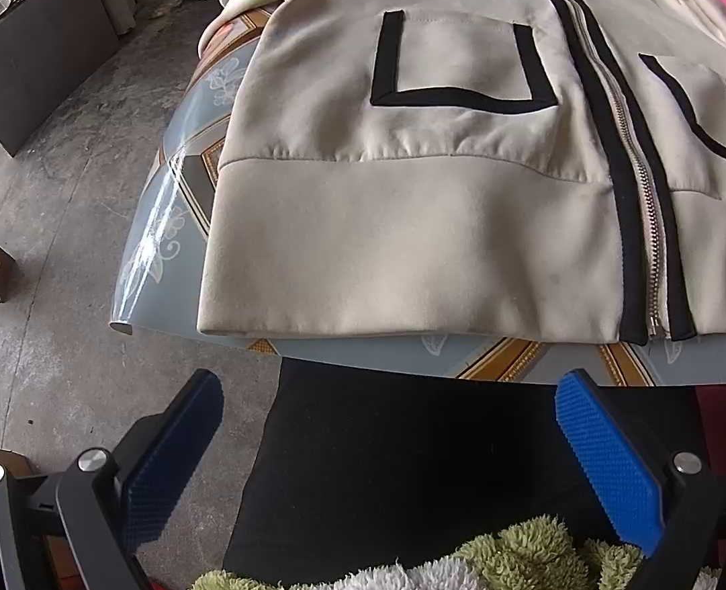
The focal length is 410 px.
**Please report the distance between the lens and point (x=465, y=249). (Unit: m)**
0.177 m

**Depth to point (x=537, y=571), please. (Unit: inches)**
6.2 in

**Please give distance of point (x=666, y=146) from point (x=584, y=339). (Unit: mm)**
145 mm

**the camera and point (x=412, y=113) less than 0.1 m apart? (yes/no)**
no

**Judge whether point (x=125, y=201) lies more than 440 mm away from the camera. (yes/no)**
yes

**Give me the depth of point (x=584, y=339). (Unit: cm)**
17.0 cm

